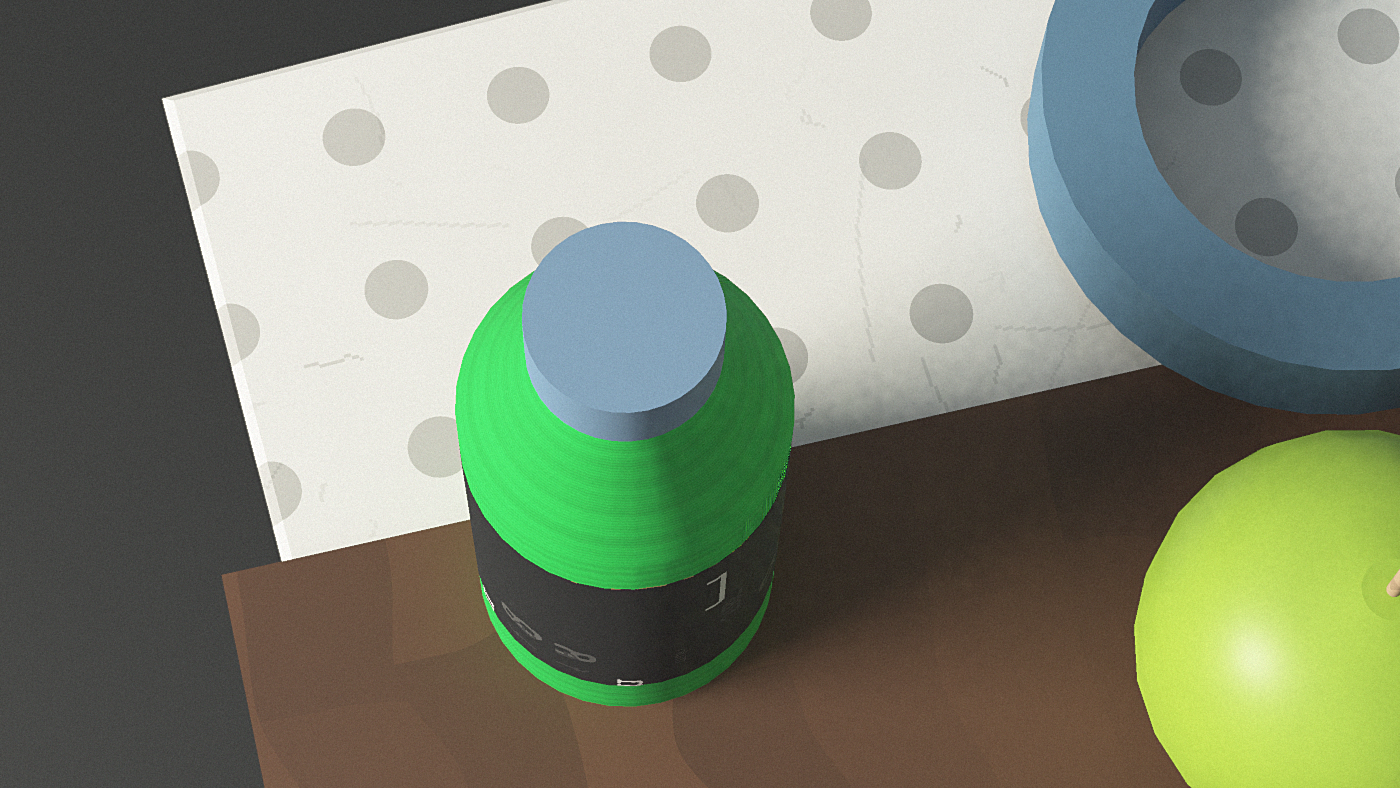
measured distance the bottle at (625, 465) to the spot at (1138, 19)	17.0 centimetres
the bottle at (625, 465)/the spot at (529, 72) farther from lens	the spot at (529, 72)
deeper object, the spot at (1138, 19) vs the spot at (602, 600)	the spot at (1138, 19)
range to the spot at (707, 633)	57.1 centimetres
